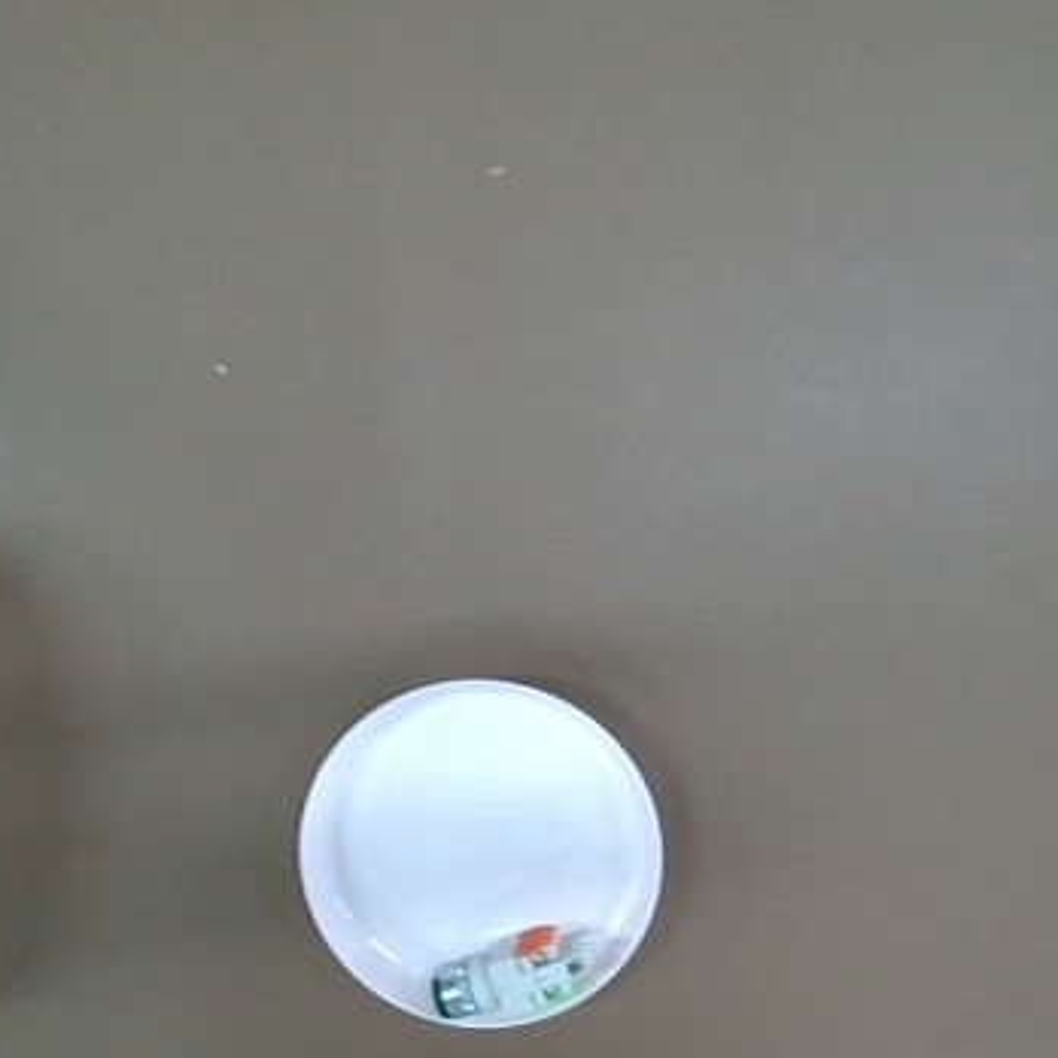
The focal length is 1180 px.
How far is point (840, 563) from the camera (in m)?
0.599
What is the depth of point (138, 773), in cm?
60.8
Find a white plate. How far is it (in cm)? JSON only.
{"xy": [472, 813], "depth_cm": 60.8}
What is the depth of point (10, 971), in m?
0.621
